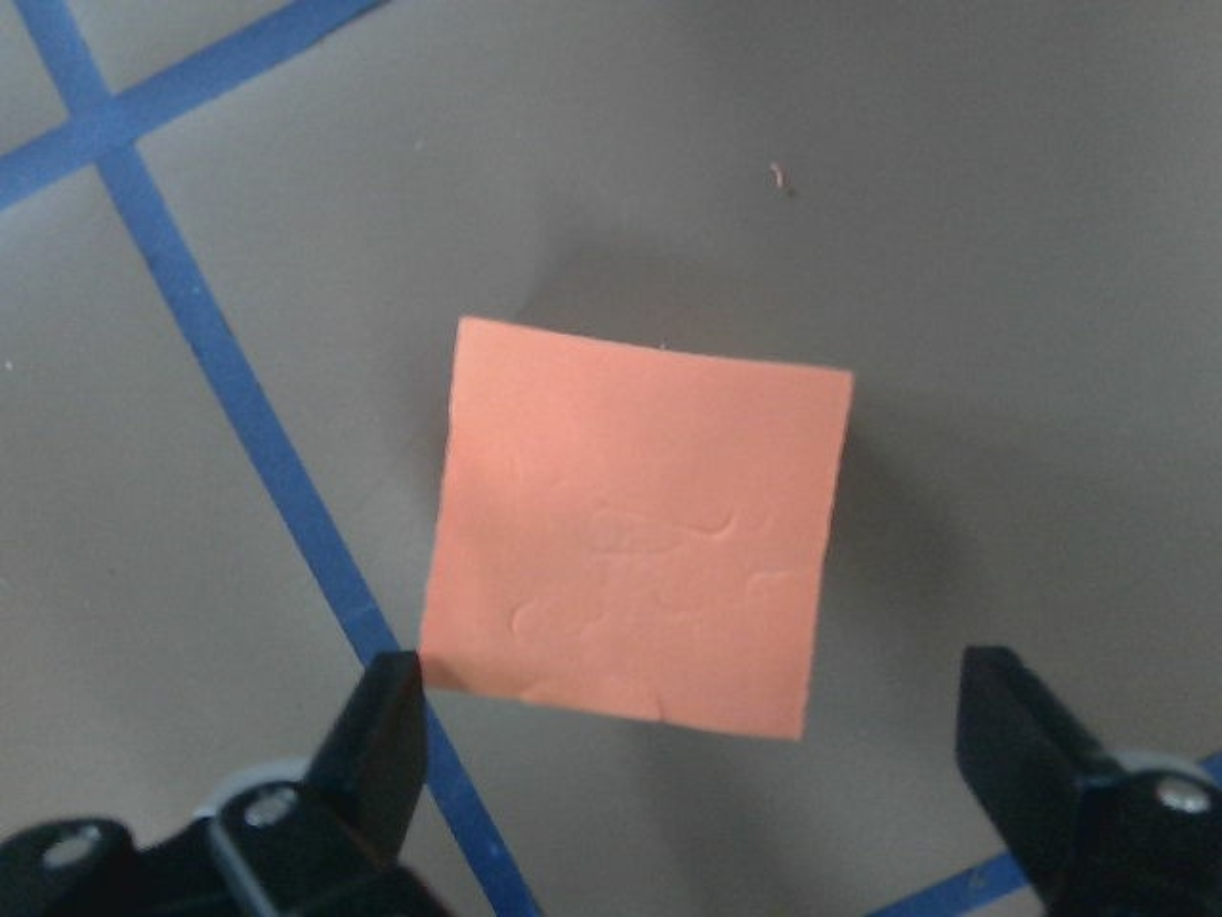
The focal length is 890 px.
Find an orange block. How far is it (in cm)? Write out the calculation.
Position in the image: (638, 491)
Edge pixels: (442, 502), (821, 556)
Size in the image = √((821 − 442)² + (556 − 502)²) = 383 px
Real size ≈ 6.0 cm
Distance = focal length × real size ÷ size in the image = 890 × 6.0 ÷ 383 = 13.9 cm
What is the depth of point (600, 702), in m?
0.143
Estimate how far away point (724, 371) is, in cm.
13.8
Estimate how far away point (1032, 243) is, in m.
0.194
